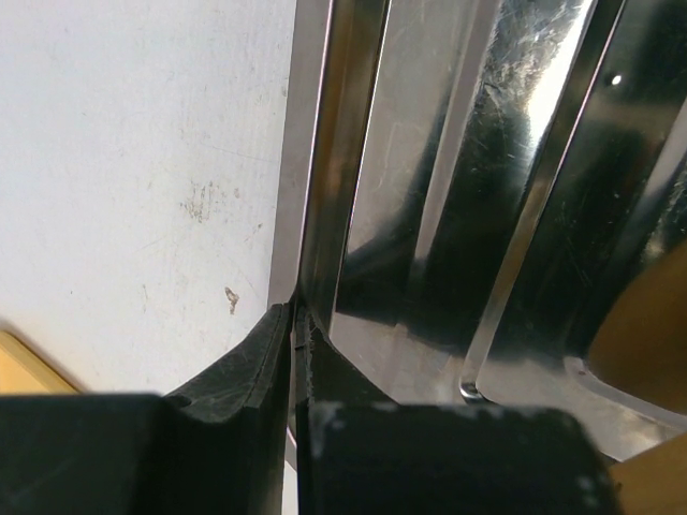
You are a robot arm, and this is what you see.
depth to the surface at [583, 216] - 10.8 centimeters.
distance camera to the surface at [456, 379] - 14.2 centimeters.
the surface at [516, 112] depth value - 10.7 centimeters.
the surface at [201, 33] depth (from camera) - 14.1 centimeters.
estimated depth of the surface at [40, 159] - 20.7 centimeters.
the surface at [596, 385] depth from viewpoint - 12.1 centimeters.
